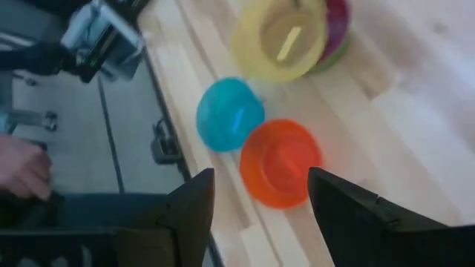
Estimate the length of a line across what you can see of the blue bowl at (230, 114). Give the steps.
True span ≈ 11.7 cm
Opposite edges: (203, 139), (251, 91)
Span in the image = sqrt((251 - 203)^2 + (139 - 91)^2) = 68 px
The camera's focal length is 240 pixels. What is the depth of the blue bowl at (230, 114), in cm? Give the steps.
Distance from the camera = focal length * true span / span in the image = 240 * 11.7 / 68 = 41.3 cm
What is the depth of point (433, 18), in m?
0.276
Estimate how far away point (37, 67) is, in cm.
66.2
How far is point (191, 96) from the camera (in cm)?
48.6
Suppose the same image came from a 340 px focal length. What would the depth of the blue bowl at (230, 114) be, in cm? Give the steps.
Distance from the camera = focal length * true span / span in the image = 340 * 11.7 / 68 = 58.5 cm
